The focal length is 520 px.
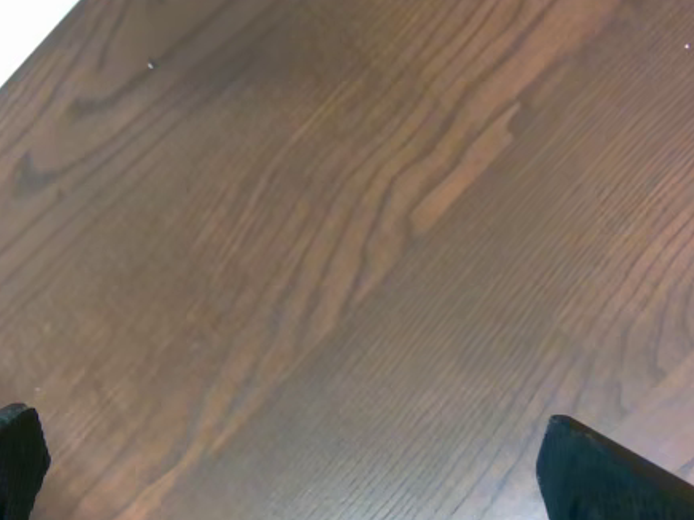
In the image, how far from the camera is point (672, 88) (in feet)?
1.280

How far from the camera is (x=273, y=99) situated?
40.8 centimetres

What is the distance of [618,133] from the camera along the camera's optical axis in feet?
1.275

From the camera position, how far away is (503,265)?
382 millimetres

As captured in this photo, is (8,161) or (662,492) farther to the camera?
(8,161)

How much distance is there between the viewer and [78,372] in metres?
0.391

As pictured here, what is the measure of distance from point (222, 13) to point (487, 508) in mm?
427

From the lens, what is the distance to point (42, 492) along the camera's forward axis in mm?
381

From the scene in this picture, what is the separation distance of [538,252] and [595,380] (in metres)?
0.093

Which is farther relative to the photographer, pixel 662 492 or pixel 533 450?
pixel 533 450

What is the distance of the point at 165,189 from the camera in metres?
0.405

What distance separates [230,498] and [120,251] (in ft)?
0.688

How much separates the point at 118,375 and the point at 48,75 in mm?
268

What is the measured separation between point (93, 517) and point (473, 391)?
0.302 metres

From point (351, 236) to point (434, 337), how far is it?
3.70 inches

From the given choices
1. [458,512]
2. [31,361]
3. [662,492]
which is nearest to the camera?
[662,492]

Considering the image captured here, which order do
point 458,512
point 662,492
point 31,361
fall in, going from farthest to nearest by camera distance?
point 31,361 → point 458,512 → point 662,492

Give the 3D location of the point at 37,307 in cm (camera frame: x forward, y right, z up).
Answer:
(40.0, -25.6, -3.9)

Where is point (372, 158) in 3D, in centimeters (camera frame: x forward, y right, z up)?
(39.7, 1.8, 7.6)

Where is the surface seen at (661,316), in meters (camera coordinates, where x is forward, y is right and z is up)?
(0.372, 0.209, -0.038)

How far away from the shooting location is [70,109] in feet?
1.375

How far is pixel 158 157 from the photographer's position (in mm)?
408

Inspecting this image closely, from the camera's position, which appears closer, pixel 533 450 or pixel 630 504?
pixel 630 504
